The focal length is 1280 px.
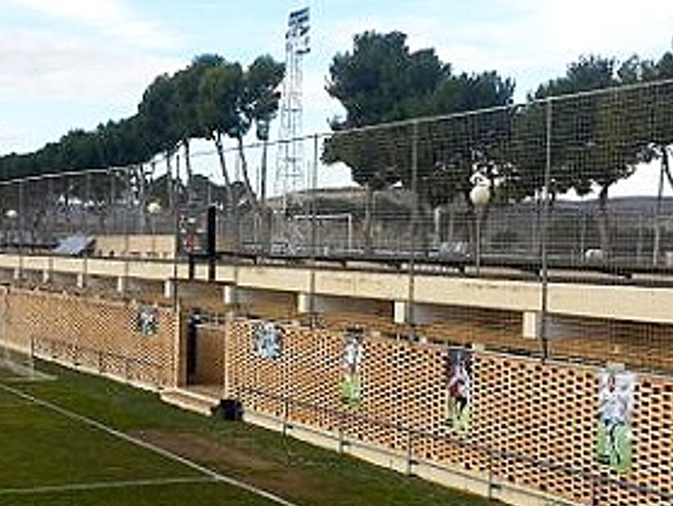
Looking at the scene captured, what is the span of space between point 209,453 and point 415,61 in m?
39.9

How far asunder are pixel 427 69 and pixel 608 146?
43.0 metres

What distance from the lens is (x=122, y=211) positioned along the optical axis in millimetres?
40911

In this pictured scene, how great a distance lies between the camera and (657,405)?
49.5ft

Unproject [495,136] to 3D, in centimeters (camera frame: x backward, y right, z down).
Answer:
(-1913, 235, -172)

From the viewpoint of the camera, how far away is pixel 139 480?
1842cm

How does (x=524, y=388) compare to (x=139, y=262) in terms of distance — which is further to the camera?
(x=139, y=262)

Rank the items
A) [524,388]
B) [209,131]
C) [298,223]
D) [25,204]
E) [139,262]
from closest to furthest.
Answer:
[524,388] < [298,223] < [139,262] < [25,204] < [209,131]

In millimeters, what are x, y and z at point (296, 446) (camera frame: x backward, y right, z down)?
(-22343, -705, 3410)

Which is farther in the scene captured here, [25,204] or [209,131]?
[209,131]

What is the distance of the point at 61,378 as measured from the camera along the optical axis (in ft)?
112

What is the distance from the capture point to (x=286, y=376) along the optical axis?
24384 millimetres

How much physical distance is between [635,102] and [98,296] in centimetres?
2477

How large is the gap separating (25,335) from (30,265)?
6193 mm

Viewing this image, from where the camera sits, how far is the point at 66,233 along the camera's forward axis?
46.4m

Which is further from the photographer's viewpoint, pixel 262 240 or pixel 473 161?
pixel 262 240

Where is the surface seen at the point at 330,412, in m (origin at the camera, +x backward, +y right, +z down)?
(-22.35, -0.11, 2.81)

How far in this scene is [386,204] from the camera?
2262 cm

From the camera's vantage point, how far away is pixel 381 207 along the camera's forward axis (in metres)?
22.9

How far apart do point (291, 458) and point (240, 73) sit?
173ft

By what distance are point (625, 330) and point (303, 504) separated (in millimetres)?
4889

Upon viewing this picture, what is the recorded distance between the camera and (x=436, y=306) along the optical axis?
70.9 ft

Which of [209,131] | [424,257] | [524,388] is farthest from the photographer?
[209,131]
